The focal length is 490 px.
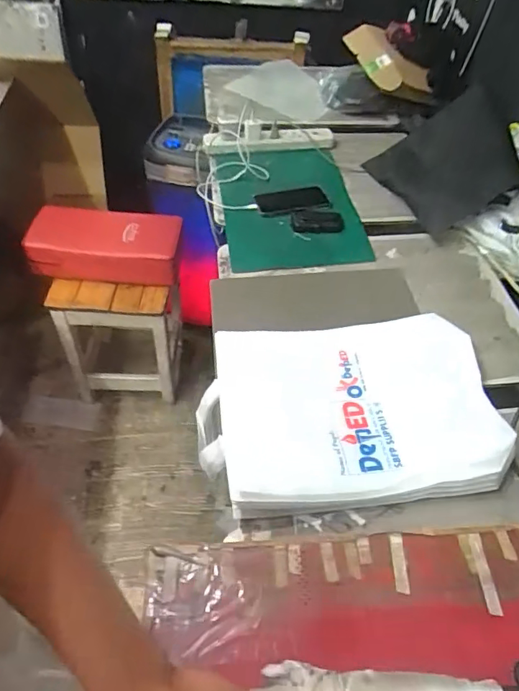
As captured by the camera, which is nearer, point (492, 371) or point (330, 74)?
point (492, 371)

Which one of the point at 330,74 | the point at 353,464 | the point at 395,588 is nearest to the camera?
the point at 395,588

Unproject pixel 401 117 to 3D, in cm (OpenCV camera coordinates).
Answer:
(40.5, -65.2, 140.4)

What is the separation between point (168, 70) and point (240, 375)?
1315 mm

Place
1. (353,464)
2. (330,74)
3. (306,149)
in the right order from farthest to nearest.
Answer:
(330,74)
(306,149)
(353,464)

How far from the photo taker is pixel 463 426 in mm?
706

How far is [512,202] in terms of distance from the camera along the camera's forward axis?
101.2 centimetres

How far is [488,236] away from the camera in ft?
3.283

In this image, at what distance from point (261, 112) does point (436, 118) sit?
17.29 inches

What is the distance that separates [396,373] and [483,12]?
3.445 ft

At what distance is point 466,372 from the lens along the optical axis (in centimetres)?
75.8

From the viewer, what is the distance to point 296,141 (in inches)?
49.05

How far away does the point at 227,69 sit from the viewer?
5.193ft

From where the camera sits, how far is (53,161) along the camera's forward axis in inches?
64.74

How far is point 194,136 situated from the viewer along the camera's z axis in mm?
1428

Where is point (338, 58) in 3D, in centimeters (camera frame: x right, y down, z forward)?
(24.0, -87.4, 149.2)

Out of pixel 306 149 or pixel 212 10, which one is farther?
pixel 212 10

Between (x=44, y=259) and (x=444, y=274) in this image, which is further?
(x=44, y=259)

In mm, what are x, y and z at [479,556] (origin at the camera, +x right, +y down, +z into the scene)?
(215, 206, 479)

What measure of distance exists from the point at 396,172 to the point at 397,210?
0.136 meters

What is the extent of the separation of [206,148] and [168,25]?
64.7 cm

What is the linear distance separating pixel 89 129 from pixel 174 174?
0.561 m

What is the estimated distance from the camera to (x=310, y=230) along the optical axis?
1.043 metres
